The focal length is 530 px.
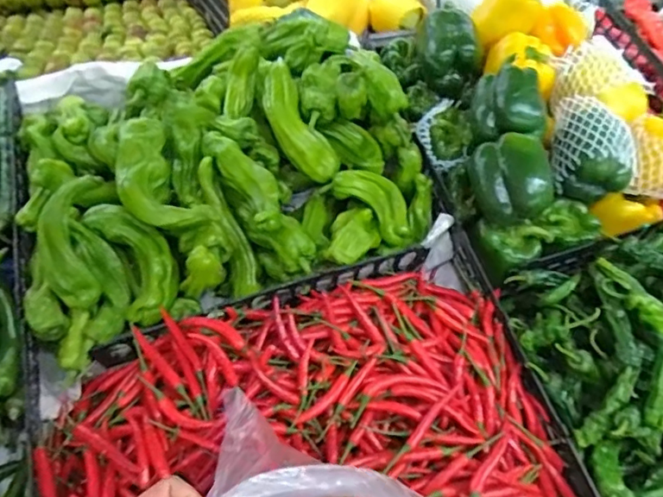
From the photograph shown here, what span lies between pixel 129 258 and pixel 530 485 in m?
0.496

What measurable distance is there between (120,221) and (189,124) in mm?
147

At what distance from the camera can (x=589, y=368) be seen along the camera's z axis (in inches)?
20.94

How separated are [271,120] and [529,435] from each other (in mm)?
465

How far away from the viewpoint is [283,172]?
0.739m

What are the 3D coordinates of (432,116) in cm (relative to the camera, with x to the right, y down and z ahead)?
(13.9, -18.1, 71.9)

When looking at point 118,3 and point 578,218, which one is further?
point 118,3

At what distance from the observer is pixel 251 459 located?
1.371ft

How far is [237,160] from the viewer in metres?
0.615

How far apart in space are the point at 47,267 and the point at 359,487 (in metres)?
0.411

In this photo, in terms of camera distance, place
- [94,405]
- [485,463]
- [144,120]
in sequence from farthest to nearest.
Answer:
[144,120] > [94,405] > [485,463]

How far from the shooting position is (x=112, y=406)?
20.85 inches

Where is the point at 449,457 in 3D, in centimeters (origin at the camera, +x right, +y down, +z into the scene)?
(11.5, 20.4, 51.2)

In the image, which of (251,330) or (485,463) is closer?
(485,463)

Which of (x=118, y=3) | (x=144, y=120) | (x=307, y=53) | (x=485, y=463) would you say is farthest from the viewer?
(x=118, y=3)

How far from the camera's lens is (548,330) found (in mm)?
557

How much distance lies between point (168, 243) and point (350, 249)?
8.06 inches

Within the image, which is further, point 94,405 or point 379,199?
point 379,199

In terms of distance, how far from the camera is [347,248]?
589 millimetres

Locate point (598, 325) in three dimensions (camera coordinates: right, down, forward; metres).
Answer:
(0.285, 0.082, 0.561)

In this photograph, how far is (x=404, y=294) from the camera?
0.612 m

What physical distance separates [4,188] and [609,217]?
0.774m

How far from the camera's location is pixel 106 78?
81.1cm
